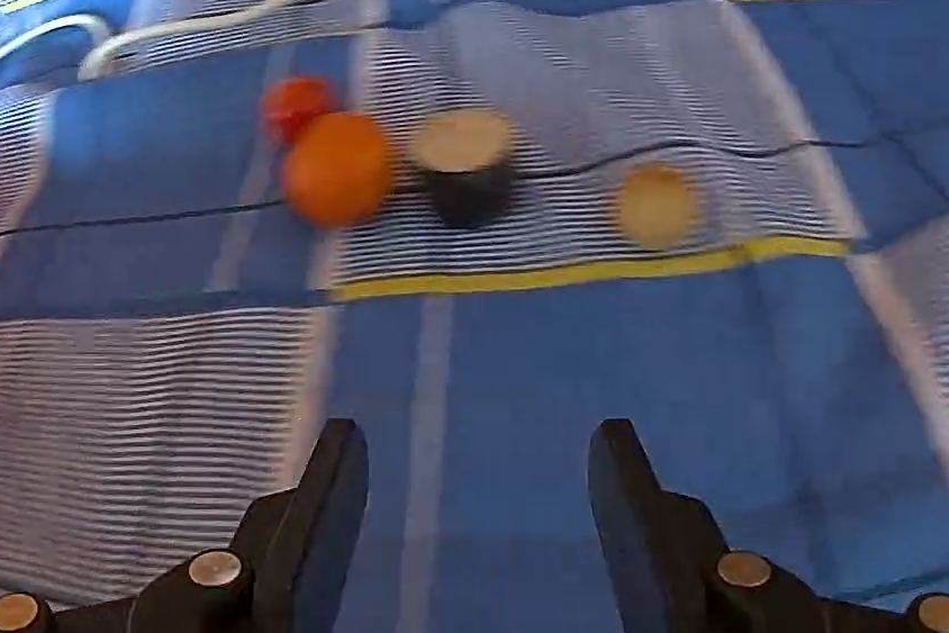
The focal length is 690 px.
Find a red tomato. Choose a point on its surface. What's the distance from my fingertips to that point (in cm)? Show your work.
Where the fingertips would meet: at (481, 441), depth ≈ 12.9 cm
Red tomato: at (298, 105), depth ≈ 25.7 cm
Forward = object depth − fingertip depth = 25.7 − 12.9 = 12.8 cm
Right of the fingertips ≈ -6.9 cm
Down from the fingertips ≈ -9.3 cm
Total distance = √(forward² + right² + down²) = √(12.8² + (-6.9)² + (-9.3)²) = 17.3 cm
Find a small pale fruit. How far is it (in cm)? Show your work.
Pixel: (654, 205)
Edges: (655, 164), (663, 250)
Apparent size = √((663 − 655)² + (250 − 164)²) = 86 px
Real size ≈ 2.6 cm
Depth = focal length × real size / apparent size = 690 × 2.6 / 86 = 20.9 cm
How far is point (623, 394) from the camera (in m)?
0.17
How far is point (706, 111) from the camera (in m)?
0.24
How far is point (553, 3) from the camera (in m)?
0.31
